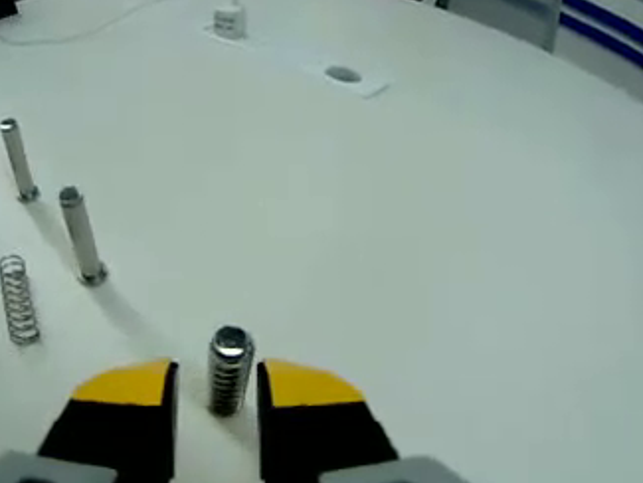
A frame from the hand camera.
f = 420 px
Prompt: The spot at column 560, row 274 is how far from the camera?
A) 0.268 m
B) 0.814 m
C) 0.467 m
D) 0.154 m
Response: A) 0.268 m

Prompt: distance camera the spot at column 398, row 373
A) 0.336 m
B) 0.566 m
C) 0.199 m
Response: C) 0.199 m

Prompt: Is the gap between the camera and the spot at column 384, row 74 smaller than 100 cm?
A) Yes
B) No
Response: A) Yes

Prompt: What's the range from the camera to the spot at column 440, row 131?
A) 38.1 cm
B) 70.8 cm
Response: A) 38.1 cm

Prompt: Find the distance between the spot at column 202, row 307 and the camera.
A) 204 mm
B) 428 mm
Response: A) 204 mm

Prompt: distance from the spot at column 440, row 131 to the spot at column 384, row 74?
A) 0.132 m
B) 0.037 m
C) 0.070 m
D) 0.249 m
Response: A) 0.132 m

